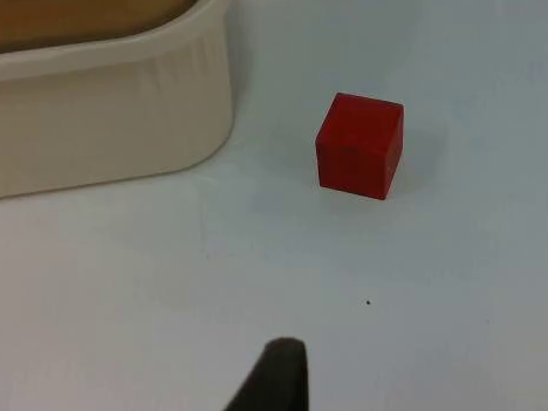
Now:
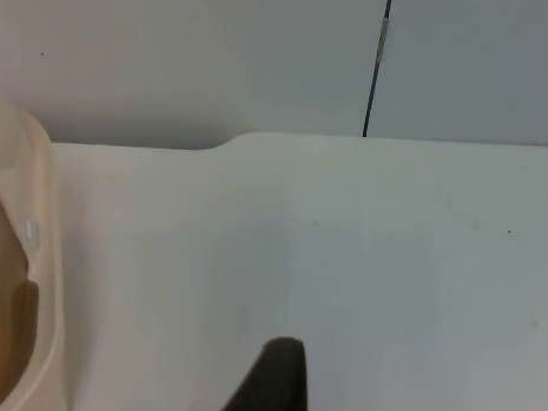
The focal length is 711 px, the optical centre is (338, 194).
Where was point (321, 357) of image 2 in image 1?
[456, 83]
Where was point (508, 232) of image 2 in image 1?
out of view
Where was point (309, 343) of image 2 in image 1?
[445, 74]
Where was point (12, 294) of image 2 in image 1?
out of view
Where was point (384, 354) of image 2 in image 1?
[518, 81]
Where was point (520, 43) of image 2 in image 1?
out of view
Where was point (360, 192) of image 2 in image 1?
out of view
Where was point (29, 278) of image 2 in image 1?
out of view
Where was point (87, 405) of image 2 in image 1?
[247, 112]
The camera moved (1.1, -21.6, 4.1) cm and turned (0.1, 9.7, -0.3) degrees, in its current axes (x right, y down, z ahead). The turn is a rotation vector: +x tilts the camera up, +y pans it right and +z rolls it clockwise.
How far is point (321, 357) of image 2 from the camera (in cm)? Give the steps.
In image 1: (456, 83)
Lens distortion: small
Without the rotation = (456, 83) rotated by (-0.1, -9.7, 0.3) degrees = (335, 86)
Disparity in y = 86 - 357 = -271 px
Pixels from centre = 86 - 194 = -108 px
Depth = (focal length * move down - pixels from centre * move ahead) / disparity = (711 * (-21.6) - (-108) * 4.1) / (-271) = (-15357.6 - (-442.8)) / (-271) = -14914.8 / (-271) = 55.0 cm
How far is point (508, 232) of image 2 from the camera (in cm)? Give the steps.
In image 1: out of view, so can't triangulate
Estimated depth ~ 65.3 cm
